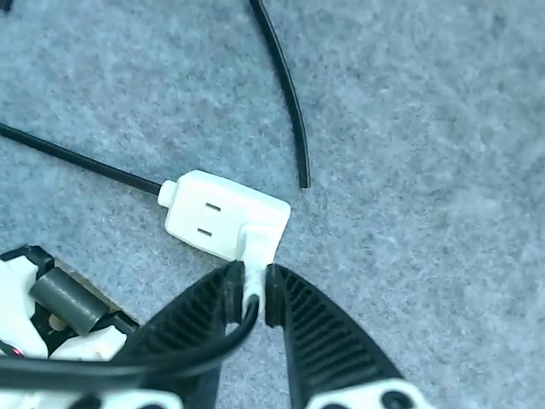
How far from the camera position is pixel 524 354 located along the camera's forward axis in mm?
182

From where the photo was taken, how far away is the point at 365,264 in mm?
175

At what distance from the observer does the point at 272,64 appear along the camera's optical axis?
158mm

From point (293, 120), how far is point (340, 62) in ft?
0.10

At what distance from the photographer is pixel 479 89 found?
0.512 feet

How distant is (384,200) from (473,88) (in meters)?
0.06

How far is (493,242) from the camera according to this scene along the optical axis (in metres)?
0.17

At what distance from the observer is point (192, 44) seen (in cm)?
15.8

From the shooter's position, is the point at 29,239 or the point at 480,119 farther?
the point at 29,239

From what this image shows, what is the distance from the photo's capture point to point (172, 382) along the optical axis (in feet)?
0.26

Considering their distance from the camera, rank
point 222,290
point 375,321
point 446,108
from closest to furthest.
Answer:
point 222,290
point 446,108
point 375,321

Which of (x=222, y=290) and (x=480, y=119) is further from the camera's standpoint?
(x=480, y=119)

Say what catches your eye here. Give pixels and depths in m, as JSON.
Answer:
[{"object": "small white two-prong plug", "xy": [260, 242], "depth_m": 0.150}, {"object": "white rectangular outlet socket block", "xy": [212, 214], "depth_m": 0.158}]

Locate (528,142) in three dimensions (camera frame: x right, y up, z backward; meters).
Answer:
(0.102, 0.026, -0.160)

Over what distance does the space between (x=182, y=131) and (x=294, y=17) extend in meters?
0.07

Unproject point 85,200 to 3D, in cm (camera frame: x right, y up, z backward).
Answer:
(-9.0, 0.2, -17.6)

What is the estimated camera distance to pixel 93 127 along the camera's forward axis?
16.8 cm

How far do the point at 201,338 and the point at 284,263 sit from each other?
87 millimetres
